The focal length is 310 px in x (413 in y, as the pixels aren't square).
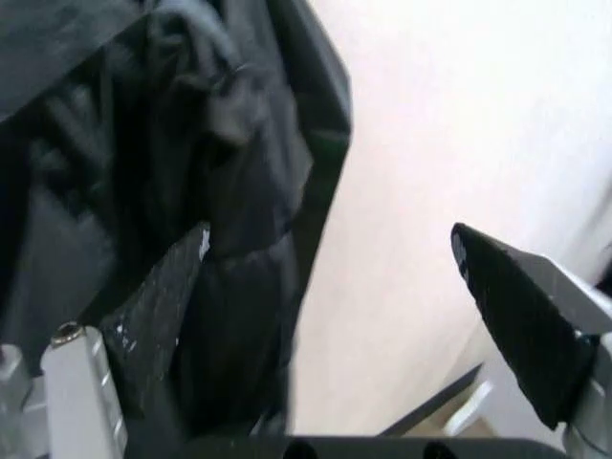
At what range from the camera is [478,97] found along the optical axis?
42.9 cm

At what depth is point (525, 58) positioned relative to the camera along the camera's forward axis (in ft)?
1.488

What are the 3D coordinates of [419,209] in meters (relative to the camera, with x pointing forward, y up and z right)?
(0.458, 0.023, 0.170)

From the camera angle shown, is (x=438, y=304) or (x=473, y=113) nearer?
(x=473, y=113)

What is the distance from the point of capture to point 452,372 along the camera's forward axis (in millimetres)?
853

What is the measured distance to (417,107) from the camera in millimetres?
373

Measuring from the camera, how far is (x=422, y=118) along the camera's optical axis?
0.385 metres

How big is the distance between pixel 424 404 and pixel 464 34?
28.03 inches

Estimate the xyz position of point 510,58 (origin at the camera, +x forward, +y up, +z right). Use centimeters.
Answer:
(43.4, 18.1, 29.0)

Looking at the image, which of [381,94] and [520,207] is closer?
[381,94]

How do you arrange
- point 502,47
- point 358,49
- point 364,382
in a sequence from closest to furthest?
1. point 358,49
2. point 502,47
3. point 364,382

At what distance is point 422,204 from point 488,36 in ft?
0.585

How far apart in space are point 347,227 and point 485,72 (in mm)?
248

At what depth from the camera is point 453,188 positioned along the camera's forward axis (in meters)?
0.487

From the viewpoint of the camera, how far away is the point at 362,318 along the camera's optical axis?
49.2 centimetres

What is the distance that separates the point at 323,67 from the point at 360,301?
1.006ft

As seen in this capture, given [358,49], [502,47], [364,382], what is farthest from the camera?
[364,382]

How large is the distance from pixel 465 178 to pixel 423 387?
17.97 inches

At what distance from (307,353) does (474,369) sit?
721 millimetres

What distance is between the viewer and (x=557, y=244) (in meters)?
0.875

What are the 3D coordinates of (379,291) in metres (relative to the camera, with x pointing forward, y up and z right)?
(0.485, -0.071, 0.117)

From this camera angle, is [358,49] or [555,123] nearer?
[358,49]

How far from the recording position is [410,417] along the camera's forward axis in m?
0.815
